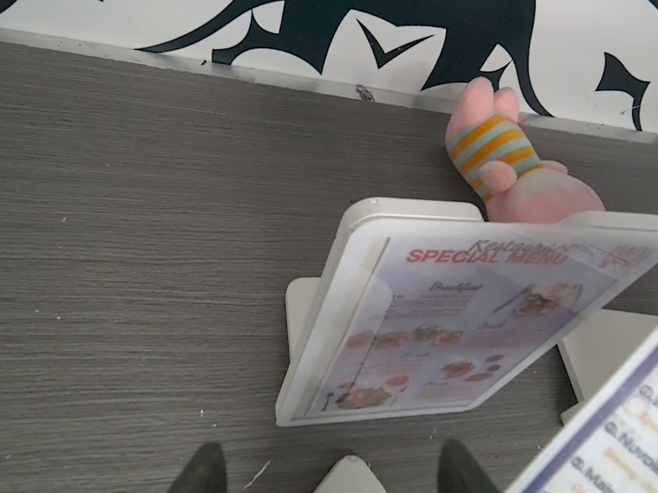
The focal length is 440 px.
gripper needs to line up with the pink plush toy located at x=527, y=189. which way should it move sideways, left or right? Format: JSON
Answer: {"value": "right"}
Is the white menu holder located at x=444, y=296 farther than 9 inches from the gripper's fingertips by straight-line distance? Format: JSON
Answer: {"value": false}
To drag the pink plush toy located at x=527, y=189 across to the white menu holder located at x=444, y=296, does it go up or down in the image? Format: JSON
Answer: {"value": "down"}
